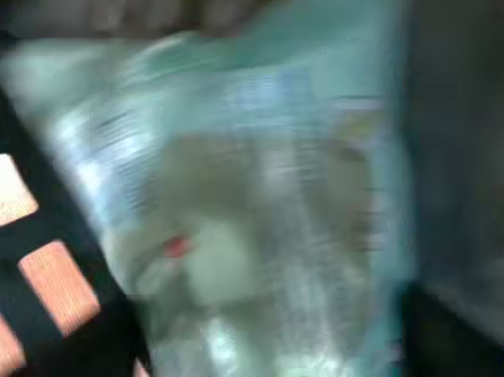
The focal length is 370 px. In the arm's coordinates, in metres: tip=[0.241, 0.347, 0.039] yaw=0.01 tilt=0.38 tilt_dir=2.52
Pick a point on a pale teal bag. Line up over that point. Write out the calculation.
Pale teal bag: pixel (249, 194)
Spot straight below the gripper: (271, 303)
Error right in the picture ≈ -0.009 m
Error up in the picture ≈ 0.026 m
Picture right, in the arm's axes = (cos(yaw), sin(yaw)) = (cos(0.01), sin(0.01)) = (1.000, 0.010)
Picture up, in the arm's axes = (-sin(yaw), cos(yaw)) = (-0.010, 1.000)
Move = error right · picture right + error up · picture up = -0.009 · (1.000, 0.010) + 0.026 · (-0.010, 1.000) = (-0.009, 0.026) m
New position = tip + move = (0.241, 0.347) + (-0.009, 0.026) = (0.232, 0.373) m
Distance to move = √((-0.009)² + 0.026²) = 0.028 m
Lined up already (within 0.02 m)? 0.028 ≥ 0.02, so no
